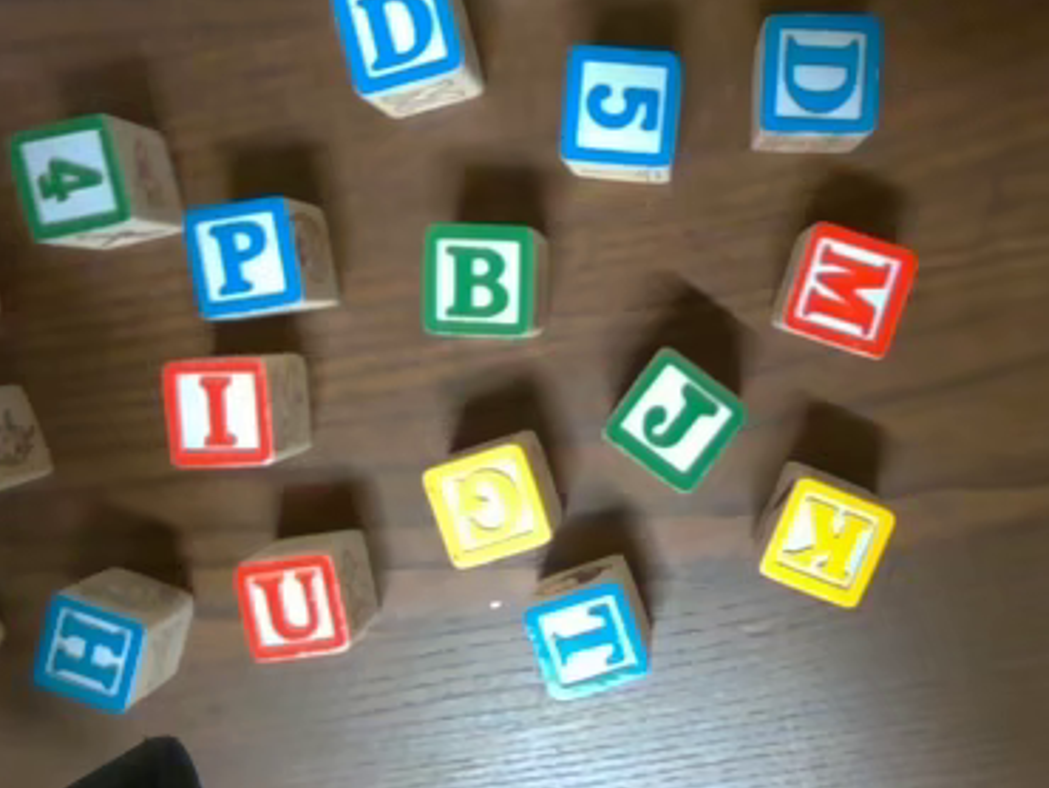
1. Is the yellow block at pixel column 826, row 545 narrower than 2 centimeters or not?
No.
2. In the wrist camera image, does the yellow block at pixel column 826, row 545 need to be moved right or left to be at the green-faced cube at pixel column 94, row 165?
left
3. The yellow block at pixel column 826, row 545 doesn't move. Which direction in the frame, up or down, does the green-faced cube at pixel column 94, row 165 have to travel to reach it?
down
